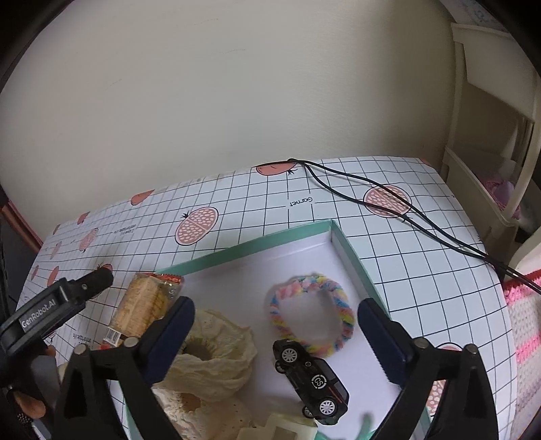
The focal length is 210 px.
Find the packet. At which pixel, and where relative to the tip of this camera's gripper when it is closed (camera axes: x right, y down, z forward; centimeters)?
(142,306), offset (-11.9, 2.4, 2.3)

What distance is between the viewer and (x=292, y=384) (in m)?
0.126

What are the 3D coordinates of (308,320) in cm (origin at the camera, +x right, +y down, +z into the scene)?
(2.9, 6.9, 16.5)

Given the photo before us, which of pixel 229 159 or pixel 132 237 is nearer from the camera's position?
pixel 132 237

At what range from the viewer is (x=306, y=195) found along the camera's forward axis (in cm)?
27.0

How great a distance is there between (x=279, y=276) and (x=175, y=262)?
0.136 metres

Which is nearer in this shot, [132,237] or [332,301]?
[332,301]

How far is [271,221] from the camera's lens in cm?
25.2

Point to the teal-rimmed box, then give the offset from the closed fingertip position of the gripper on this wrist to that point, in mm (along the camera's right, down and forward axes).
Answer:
[257,245], offset (-17, -30, 71)

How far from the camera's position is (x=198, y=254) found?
0.241 meters

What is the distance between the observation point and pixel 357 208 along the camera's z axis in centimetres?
23.9

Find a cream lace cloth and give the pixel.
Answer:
[213, 362]

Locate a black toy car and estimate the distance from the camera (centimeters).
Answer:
[311, 381], 10.7 centimeters

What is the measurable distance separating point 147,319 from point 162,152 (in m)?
0.339

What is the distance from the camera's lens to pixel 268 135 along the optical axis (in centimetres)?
33.4

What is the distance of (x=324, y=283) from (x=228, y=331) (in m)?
0.088

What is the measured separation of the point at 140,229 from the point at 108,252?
0.082m

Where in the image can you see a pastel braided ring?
(313, 316)

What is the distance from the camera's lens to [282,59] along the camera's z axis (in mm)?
232

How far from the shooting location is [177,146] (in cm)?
34.4

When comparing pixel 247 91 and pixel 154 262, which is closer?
pixel 154 262

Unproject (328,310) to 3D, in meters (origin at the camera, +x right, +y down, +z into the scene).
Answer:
(0.047, 0.061, 0.167)
